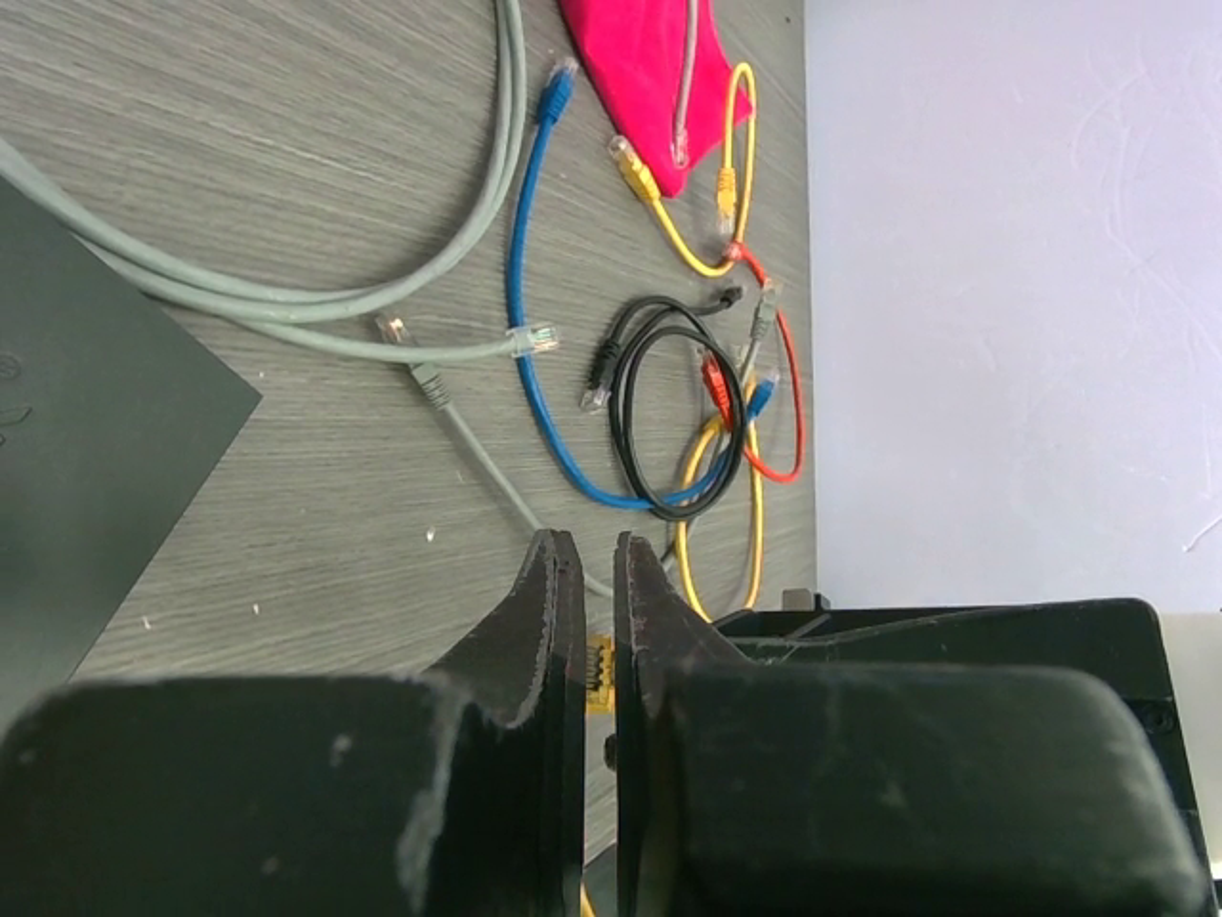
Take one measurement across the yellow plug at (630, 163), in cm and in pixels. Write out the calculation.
Real size ≈ 4.3 cm
Edge pixels: (616, 138), (652, 202)
Size in pixels = √((652 − 616)² + (202 − 138)²) = 73 px
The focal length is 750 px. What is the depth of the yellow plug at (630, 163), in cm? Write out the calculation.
Depth = focal length × real size / size in pixels = 750 × 4.3 / 73 = 44.2 cm
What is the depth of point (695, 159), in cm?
50.4
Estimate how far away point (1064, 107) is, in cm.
65.7
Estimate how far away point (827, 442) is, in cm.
76.9
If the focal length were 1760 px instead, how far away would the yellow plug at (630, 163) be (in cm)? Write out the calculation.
Depth = focal length × real size / size in pixels = 1760 × 4.3 / 73 = 103.7 cm
